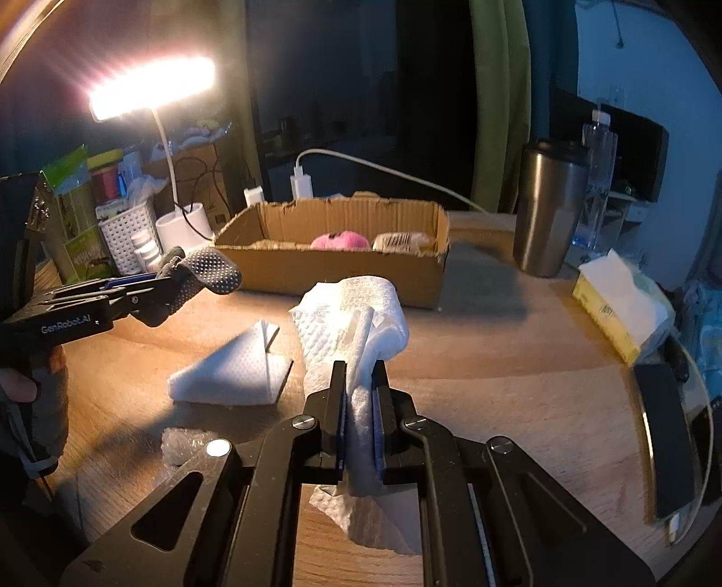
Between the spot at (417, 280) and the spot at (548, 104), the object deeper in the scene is the spot at (548, 104).
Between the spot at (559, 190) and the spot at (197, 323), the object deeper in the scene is the spot at (197, 323).
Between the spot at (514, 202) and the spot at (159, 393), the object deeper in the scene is the spot at (514, 202).
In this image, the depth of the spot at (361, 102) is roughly seventy centimetres.
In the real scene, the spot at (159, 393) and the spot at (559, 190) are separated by forty-six centimetres, point to point.
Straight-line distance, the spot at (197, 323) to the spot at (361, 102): seventy-seven centimetres.
